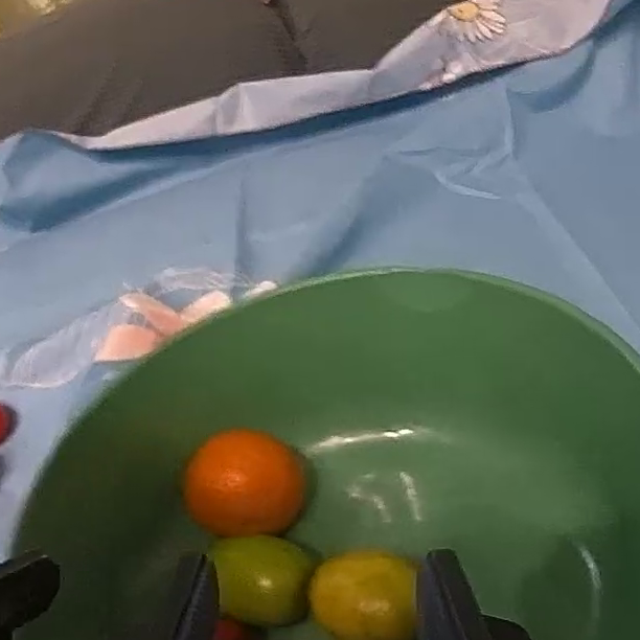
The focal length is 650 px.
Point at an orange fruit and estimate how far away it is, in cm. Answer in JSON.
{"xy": [247, 479], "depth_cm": 23.8}
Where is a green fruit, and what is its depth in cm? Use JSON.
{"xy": [264, 573], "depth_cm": 21.4}
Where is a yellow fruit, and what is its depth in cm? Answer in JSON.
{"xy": [363, 597], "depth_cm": 19.5}
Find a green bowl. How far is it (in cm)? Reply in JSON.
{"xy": [467, 413], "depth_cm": 25.0}
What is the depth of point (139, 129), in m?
0.551
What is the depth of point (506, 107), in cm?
44.9
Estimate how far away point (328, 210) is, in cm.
43.9
